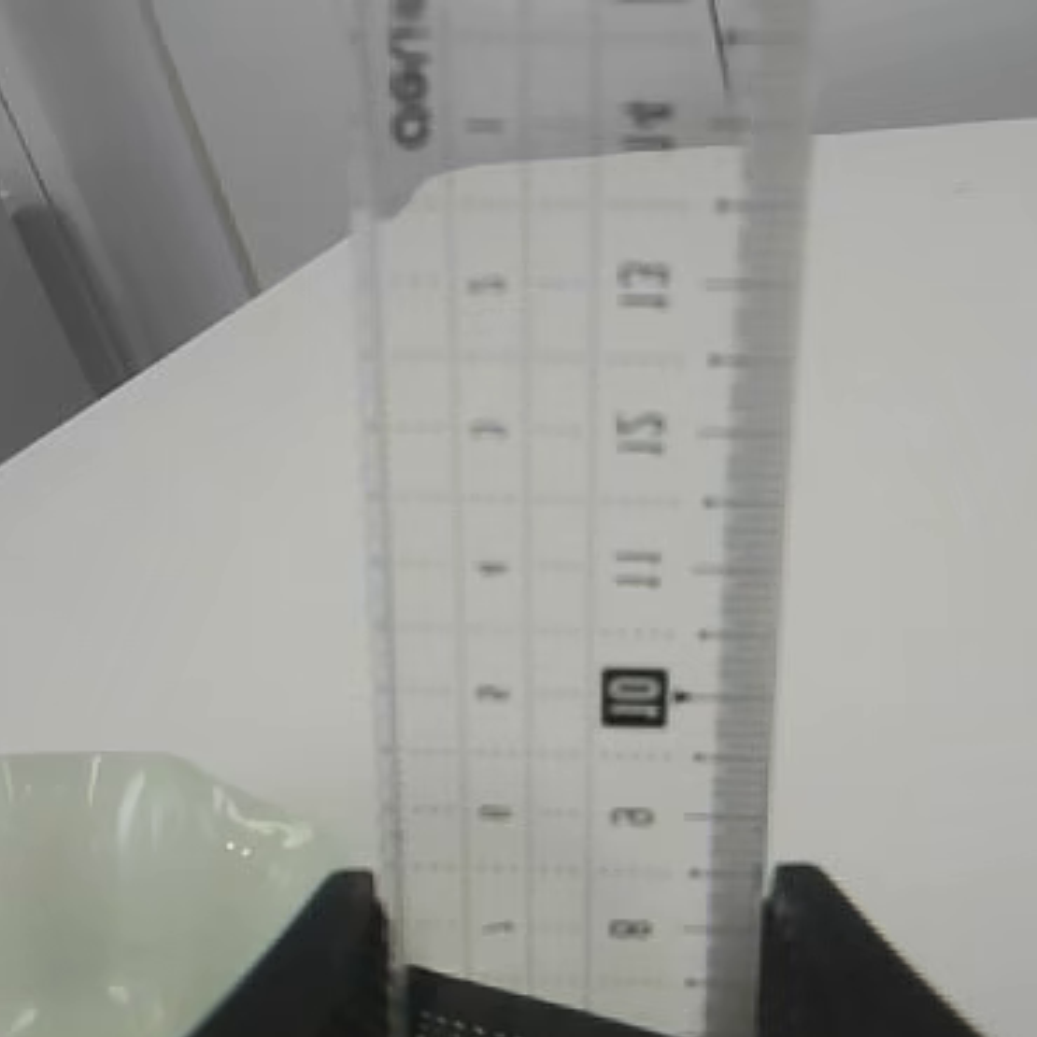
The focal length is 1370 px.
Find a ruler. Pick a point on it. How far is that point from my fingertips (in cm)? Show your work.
Where the fingertips would meet: at (563, 907), depth ≈ 12.1 cm
Ruler: at (581, 175), depth ≈ 9.3 cm
Ahead = object depth - fingertip depth = 9.3 - 12.1 = -2.8 cm
Right of the fingertips ≈ 0.2 cm
Down from the fingertips ≈ -5.5 cm
Straight-line distance = sqrt(ahead^2 + right^2 + down^2) = sqrt((-2.8)^2 + 0.2^2 + (-5.5)^2) = 6.2 cm
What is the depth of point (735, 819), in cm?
10.5
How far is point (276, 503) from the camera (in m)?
0.585
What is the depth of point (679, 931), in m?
0.107
